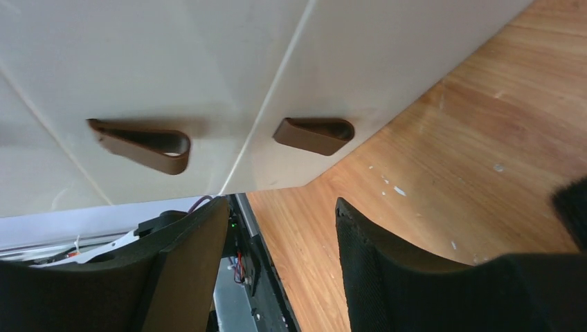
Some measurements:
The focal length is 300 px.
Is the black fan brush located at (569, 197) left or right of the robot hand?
Confirmed: right.
